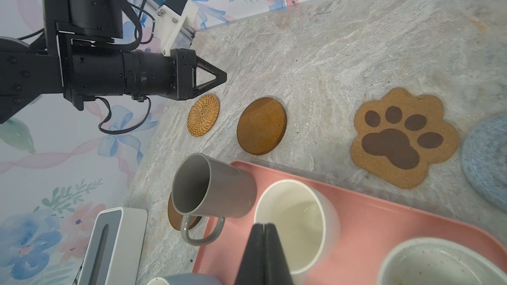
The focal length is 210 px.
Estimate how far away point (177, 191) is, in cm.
31.6
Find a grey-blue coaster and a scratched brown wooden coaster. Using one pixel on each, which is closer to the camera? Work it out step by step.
Grey-blue coaster: pixel (498, 161), depth ≈ 22.1 cm
Scratched brown wooden coaster: pixel (263, 120), depth ≈ 40.7 cm
Depths: 22.1 < 40.7
Closer to the camera: grey-blue coaster
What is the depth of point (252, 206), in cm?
35.7
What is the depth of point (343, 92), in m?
0.350
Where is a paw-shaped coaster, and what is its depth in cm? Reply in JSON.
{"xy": [406, 137], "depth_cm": 27.3}
